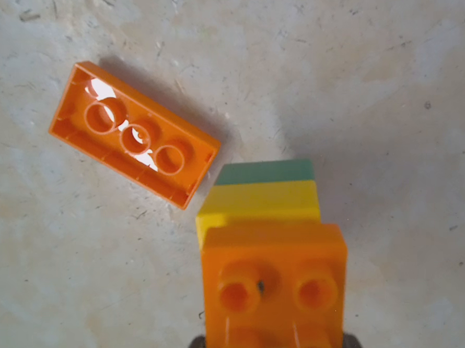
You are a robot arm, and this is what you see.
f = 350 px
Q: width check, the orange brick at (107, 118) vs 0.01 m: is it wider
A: yes
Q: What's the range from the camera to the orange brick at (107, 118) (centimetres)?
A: 14.9 cm
